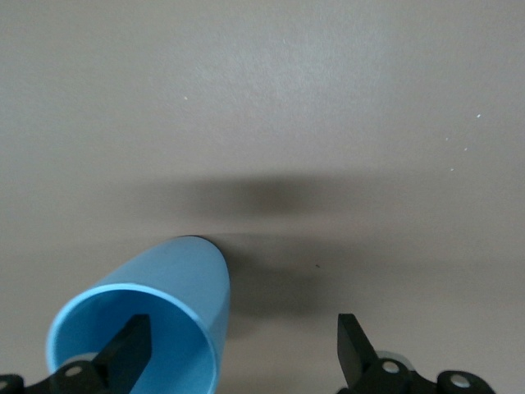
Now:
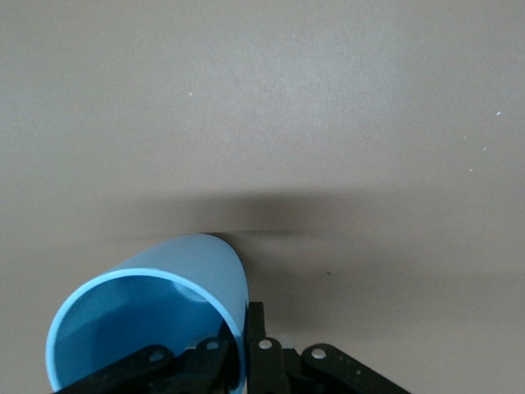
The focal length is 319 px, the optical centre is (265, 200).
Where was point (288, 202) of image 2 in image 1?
[279, 199]
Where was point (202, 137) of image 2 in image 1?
[197, 139]
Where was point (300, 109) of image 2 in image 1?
[290, 112]
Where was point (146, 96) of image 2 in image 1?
[143, 100]
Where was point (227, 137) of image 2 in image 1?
[221, 139]
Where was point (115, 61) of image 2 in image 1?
[112, 67]
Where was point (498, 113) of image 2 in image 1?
[478, 115]
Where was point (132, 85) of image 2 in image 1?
[129, 90]
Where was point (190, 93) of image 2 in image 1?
[185, 97]
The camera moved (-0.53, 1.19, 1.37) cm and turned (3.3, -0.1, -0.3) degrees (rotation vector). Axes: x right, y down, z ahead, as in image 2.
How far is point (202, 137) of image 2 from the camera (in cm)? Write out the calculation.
Match in image 1: (197, 139)
Lens distortion: small
Without the rotation = (197, 139) rotated by (-3.3, 0.1, 0.3) degrees = (198, 158)
Shift in y = 158 - 137 = 21 px
Pixels from centre = 158 - 200 = -42 px
Depth = (focal length · move down - pixels from centre · move ahead) / shift = (319 · 1.19 - (-42) · 1.37) / 21 = (379.61 - (-57.54)) / 21 = 437.15 / 21 = 20.8 cm
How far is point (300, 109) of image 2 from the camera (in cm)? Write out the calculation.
Match in image 1: (290, 112)
Lens distortion: small
Without the rotation = (290, 112) rotated by (-3.3, 0.1, 0.3) degrees = (291, 132)
Shift in y = 132 - 109 = 23 px
Pixels from centre = 132 - 200 = -68 px
Depth = (focal length · move down - pixels from centre · move ahead) / shift = (319 · 1.19 - (-68) · 1.37) / 23 = (379.61 - (-93.16)) / 23 = 472.77 / 23 = 20.6 cm
